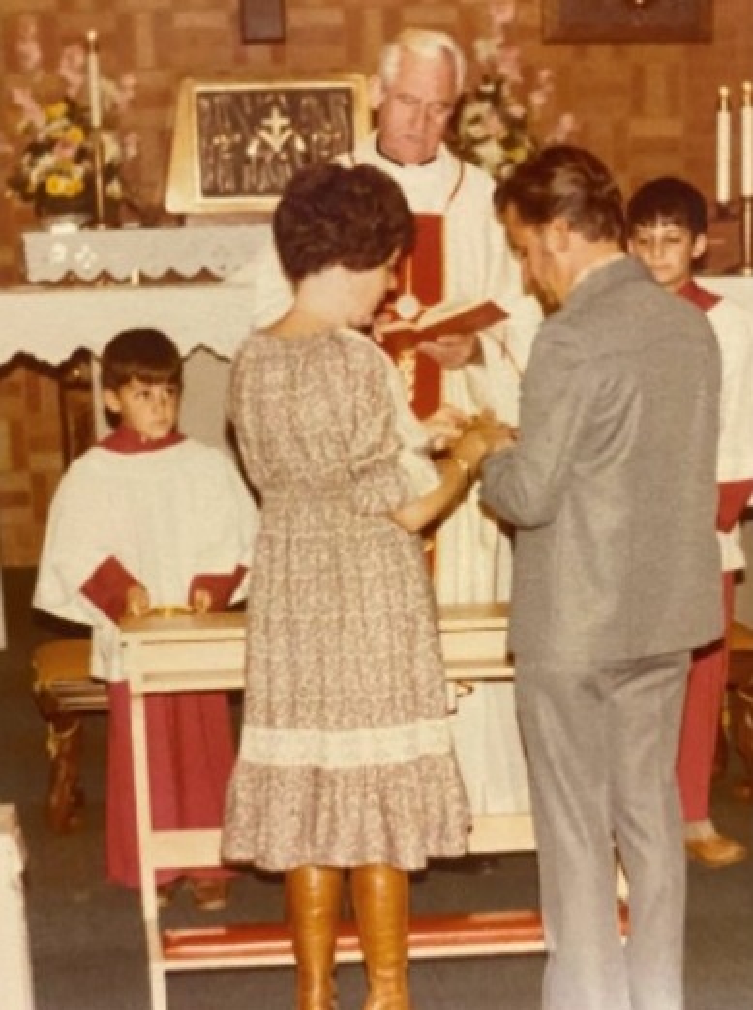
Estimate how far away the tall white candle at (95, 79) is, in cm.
648.8
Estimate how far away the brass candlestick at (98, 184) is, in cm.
663.7
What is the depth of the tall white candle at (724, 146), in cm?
614.5
